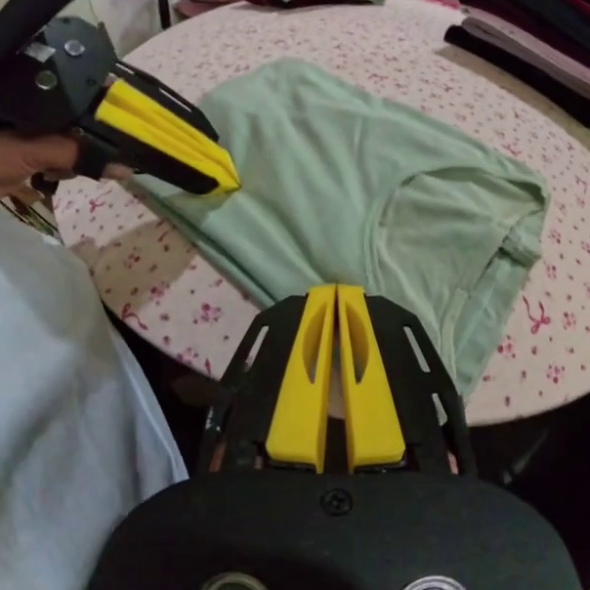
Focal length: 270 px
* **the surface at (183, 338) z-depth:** 187mm
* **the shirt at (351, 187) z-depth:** 212mm
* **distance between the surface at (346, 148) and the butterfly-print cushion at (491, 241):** No butterfly-print cushion visible
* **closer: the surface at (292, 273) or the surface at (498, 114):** The surface at (292, 273)
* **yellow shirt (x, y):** Not in the image
